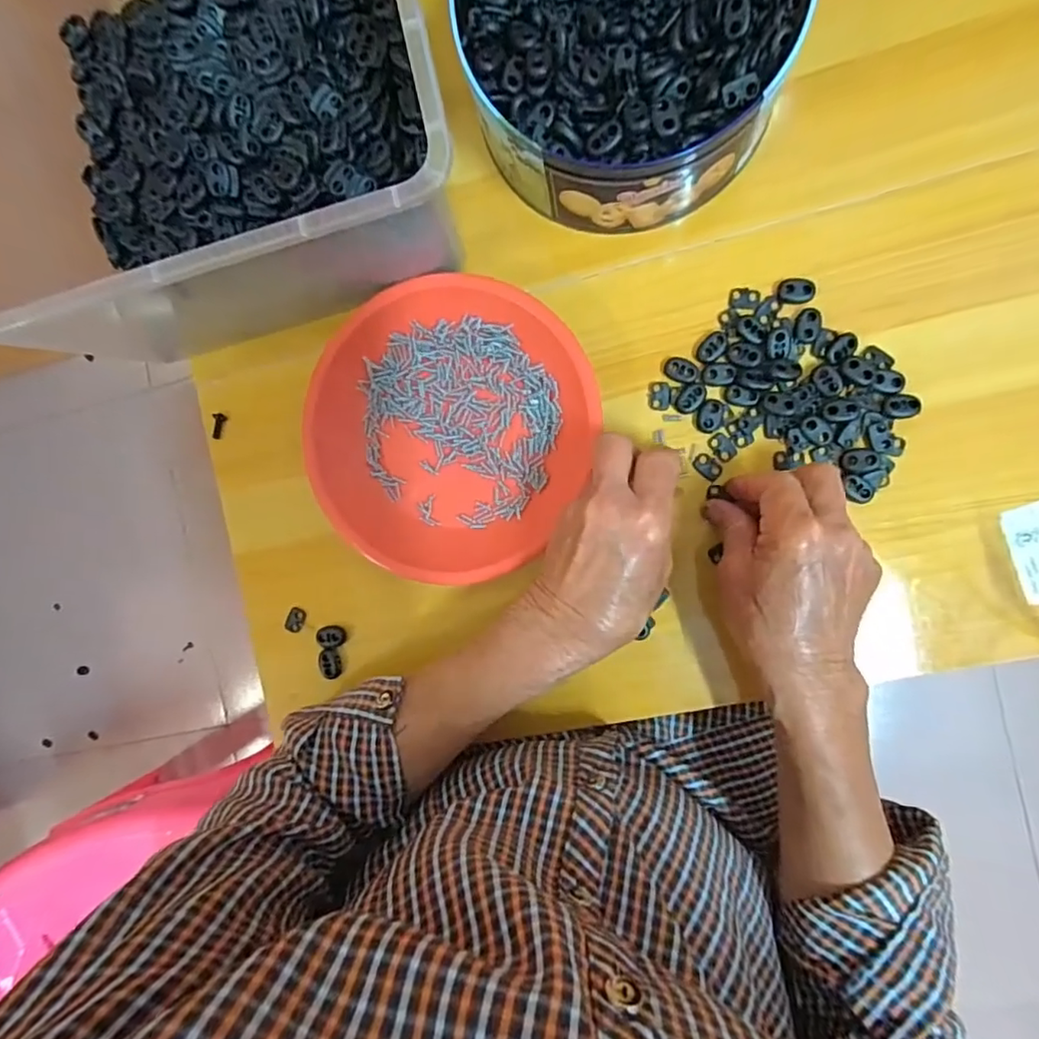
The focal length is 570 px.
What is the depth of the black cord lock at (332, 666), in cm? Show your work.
Endpoints: (331, 647), (331, 680)
Real size ≈ 2.4 cm
Size in the image = 680 - 647 = 33 px
Depth = focal length * real size / size in the image = 570 * 2.4 / 33 = 41.5 cm
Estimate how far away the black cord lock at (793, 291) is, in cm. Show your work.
Endpoints: (775, 291), (815, 291)
Real size ≈ 2.5 cm
Size in the image = 815 - 775 = 40 px
Depth = focal length * real size / size in the image = 570 * 2.5 / 40 = 35.6 cm
